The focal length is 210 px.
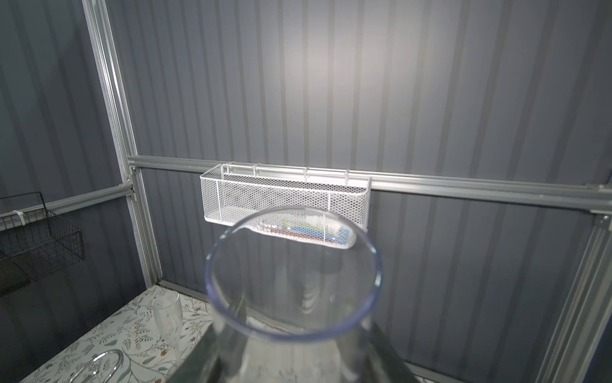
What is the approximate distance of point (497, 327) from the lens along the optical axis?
469 mm

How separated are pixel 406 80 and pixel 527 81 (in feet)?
0.600

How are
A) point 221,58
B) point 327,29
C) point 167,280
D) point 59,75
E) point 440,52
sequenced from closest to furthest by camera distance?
1. point 440,52
2. point 327,29
3. point 221,58
4. point 59,75
5. point 167,280

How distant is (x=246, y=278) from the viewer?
77 millimetres

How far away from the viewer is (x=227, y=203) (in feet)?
1.664

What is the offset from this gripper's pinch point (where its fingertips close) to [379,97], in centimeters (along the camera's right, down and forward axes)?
(17.5, -22.2, 34.6)

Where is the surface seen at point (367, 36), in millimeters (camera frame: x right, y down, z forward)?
(144, -277, 420)

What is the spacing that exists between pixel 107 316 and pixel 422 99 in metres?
1.131

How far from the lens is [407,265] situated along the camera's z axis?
509 millimetres

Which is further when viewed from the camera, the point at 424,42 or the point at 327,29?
the point at 327,29

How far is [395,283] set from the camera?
0.531m

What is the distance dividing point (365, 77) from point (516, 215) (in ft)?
1.251

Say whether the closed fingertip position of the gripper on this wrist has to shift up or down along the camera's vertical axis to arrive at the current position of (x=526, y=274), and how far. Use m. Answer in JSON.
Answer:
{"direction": "down", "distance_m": 0.112}

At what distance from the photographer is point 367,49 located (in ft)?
1.396

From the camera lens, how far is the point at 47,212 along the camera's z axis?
57.8 cm

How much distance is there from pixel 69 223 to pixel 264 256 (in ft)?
2.832

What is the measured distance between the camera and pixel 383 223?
504mm

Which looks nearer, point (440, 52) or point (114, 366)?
point (440, 52)

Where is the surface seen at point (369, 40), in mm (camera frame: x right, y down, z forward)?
(147, -270, 421)

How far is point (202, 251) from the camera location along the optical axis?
77.3cm

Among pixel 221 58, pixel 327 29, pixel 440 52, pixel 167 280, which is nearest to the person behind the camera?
pixel 440 52

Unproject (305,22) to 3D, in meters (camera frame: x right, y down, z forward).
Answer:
(0.024, -0.326, 0.455)

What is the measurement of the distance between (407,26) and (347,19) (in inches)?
4.42

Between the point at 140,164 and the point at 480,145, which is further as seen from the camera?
the point at 140,164

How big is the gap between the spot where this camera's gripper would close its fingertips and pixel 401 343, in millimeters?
648

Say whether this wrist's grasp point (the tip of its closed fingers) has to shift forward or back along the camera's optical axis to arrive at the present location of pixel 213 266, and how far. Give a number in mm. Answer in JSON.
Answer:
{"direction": "back", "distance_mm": 34}

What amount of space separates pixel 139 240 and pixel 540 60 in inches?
46.09
